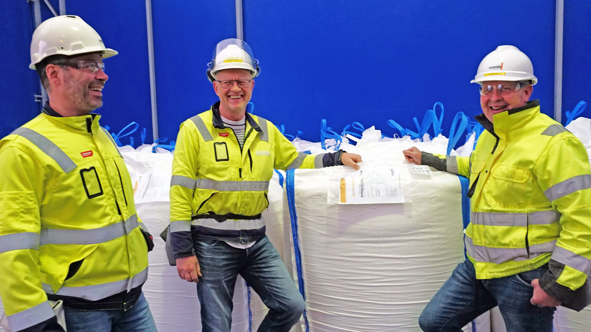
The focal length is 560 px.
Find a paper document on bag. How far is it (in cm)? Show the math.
Location: (372, 187)
Edges: (339, 190), (402, 184)
Span in pixels = √((402 - 339)² + (190 - 184)²) = 63 px
Real span ≈ 28.8 cm
Distance = focal length × real span / span in pixels = 560 × 28.8 / 63 = 256.0 cm
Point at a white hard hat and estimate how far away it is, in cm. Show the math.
Location: (65, 39)
Edges: (31, 39), (116, 51)
Span in pixels = √((116 - 31)² + (51 - 39)²) = 86 px
Real span ≈ 30.6 cm
Distance = focal length × real span / span in pixels = 560 × 30.6 / 86 = 199.3 cm
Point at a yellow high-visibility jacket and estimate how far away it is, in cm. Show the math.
Location: (227, 178)
Edges: (170, 230), (279, 131)
Span in pixels = √((279 - 170)² + (230 - 131)²) = 147 px
Real span ≈ 65.6 cm
Distance = focal length × real span / span in pixels = 560 × 65.6 / 147 = 249.9 cm
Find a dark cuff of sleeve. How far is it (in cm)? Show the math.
Location: (552, 283)
Edges: (548, 262), (563, 302)
Span in pixels = √((563 - 548)² + (302 - 262)²) = 43 px
Real span ≈ 15.1 cm
Distance = focal length × real span / span in pixels = 560 × 15.1 / 43 = 196.7 cm
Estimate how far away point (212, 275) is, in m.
2.429
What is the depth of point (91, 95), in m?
2.043
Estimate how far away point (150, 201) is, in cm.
282.2
